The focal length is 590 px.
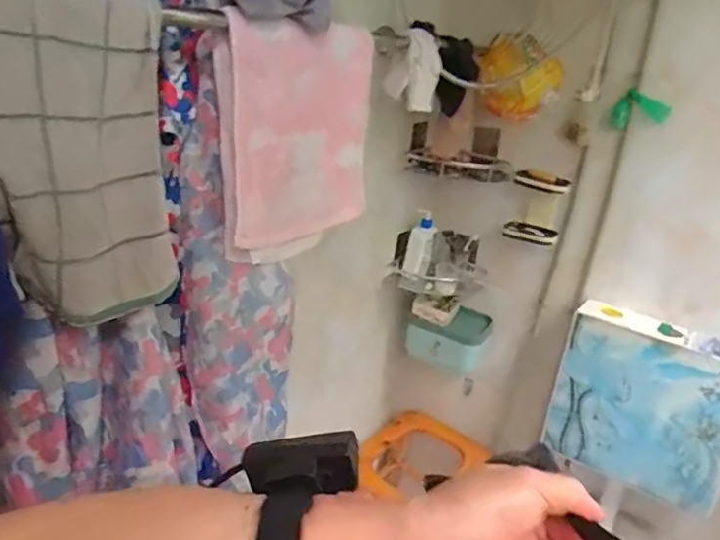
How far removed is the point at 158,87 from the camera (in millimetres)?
650

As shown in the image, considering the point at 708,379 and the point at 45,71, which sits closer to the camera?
the point at 45,71

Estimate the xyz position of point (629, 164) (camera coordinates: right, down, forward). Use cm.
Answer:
(55.5, -21.8, 120.3)

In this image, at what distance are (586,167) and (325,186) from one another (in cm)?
65.8

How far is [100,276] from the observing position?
24.35 inches

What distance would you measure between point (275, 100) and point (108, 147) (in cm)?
24.1

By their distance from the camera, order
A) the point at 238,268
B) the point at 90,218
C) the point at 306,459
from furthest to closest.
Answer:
1. the point at 238,268
2. the point at 90,218
3. the point at 306,459

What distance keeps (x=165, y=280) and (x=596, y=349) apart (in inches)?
40.16

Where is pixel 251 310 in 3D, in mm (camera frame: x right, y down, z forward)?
(-156, 59, 848)

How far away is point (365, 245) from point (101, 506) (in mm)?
1149

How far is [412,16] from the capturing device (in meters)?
1.059

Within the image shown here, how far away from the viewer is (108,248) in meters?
0.625

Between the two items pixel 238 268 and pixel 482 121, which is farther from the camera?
pixel 482 121

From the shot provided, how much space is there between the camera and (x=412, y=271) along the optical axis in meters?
1.475

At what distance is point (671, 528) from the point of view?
147.4 centimetres

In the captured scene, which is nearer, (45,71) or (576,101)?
(45,71)

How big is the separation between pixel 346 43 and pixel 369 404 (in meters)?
1.145

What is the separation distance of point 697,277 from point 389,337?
751 mm

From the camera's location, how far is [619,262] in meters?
1.297

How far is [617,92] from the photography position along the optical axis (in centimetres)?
114.9

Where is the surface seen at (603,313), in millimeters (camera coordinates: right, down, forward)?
(549, 99, 1327)

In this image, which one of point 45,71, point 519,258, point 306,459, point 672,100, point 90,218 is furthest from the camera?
point 519,258

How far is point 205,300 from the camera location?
809 mm
